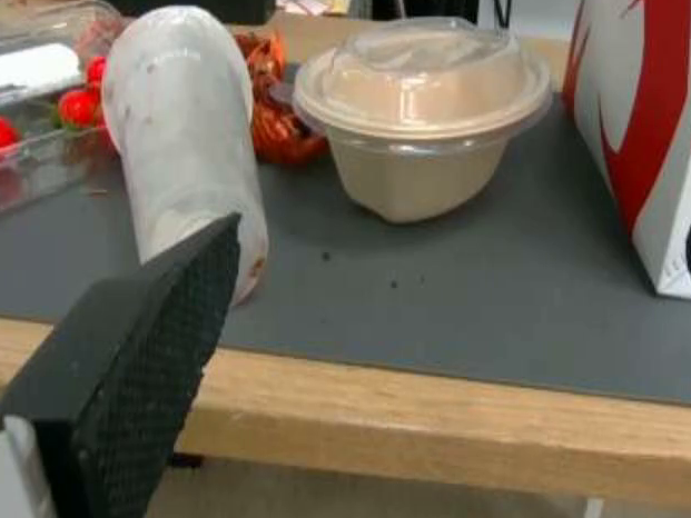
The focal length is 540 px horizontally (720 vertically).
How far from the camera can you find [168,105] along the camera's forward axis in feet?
0.980

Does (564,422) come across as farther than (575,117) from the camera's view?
No

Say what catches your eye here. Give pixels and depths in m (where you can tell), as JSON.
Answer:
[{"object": "beige round paper bowl", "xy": [422, 140], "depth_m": 0.288}, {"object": "clear plastic cup", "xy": [186, 135]}]

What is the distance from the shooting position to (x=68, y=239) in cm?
34.5

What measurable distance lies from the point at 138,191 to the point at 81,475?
0.724 feet

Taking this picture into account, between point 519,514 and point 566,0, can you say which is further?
point 566,0

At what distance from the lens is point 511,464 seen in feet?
0.729

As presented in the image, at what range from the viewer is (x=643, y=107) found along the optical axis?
30.2 centimetres

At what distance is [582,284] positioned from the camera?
0.300m

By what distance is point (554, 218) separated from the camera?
1.171ft

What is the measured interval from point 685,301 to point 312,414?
0.702 feet

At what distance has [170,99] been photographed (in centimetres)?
30.0

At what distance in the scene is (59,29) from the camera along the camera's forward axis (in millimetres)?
521

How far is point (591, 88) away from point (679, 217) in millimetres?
169

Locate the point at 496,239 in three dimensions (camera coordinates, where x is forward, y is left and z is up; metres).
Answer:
(0.337, -0.098, 0.009)

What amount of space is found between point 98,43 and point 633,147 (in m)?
0.474

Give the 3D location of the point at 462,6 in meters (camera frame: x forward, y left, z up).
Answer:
(2.182, -0.494, 0.802)

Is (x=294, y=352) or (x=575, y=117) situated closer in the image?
(x=294, y=352)
